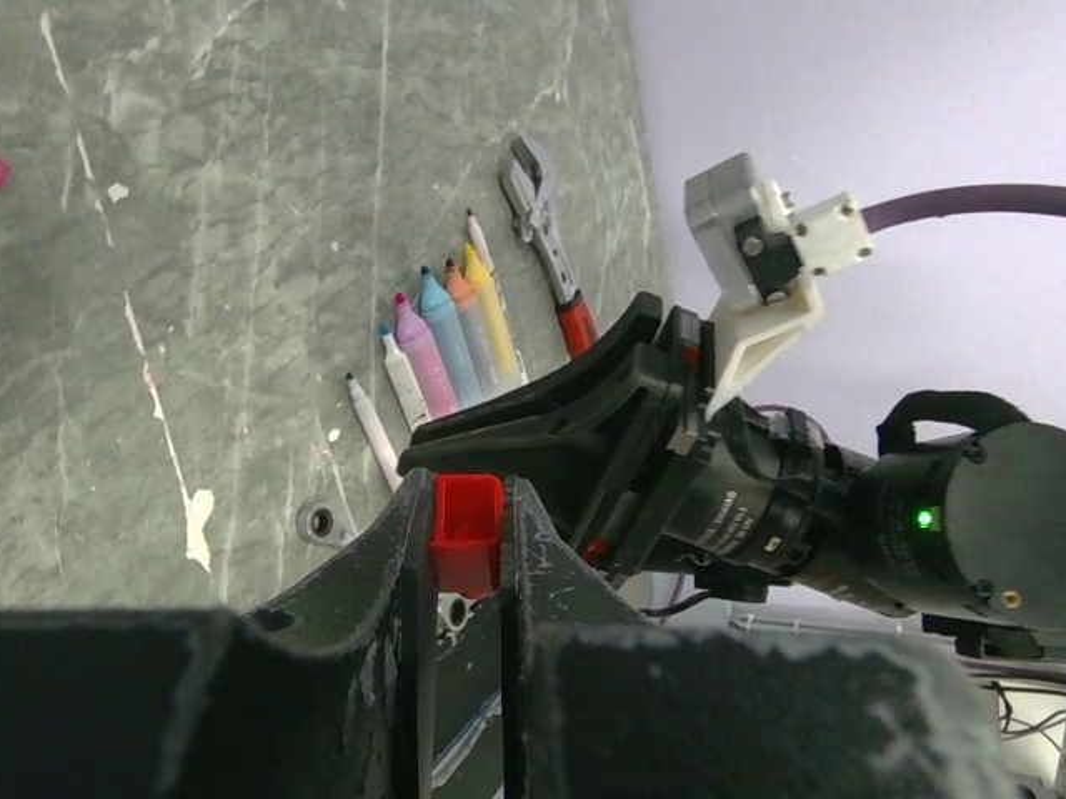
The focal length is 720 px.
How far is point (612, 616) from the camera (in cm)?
7.7
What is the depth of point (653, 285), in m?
0.73
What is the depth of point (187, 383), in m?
0.29
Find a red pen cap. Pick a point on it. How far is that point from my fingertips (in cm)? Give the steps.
Where the fingertips would meet: pixel (476, 488), depth ≈ 14.9 cm
Red pen cap: pixel (465, 541), depth ≈ 11.8 cm
Ahead = object depth − fingertip depth = 11.8 − 14.9 = -3.1 cm
Right of the fingertips ≈ -0.1 cm
Down from the fingertips ≈ 0.5 cm
Total distance = √(ahead² + right² + down²) = √((-3.1)² + (-0.1)² + 0.5²) = 3.1 cm
